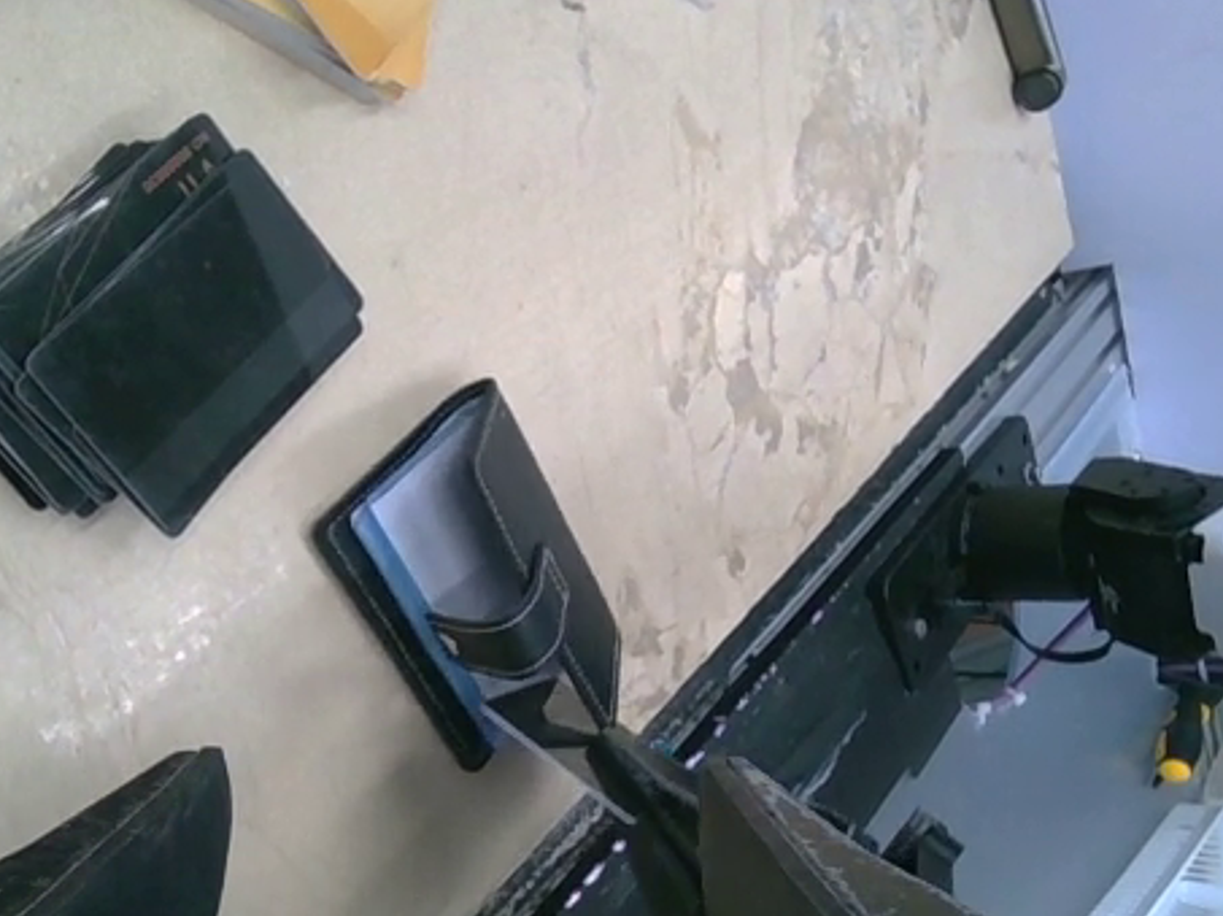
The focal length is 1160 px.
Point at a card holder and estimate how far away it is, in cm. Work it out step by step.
Location: (449, 549)
Edge pixels: (397, 448), (536, 708)
Apparent size = sqrt((536 - 397)^2 + (708 - 448)^2) = 295 px
Actual size: about 9.1 cm
Distance from the camera = focal length * actual size / apparent size = 1160 * 9.1 / 295 = 35.8 cm
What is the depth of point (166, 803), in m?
0.119
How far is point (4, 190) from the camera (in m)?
0.283
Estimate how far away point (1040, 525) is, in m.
0.593
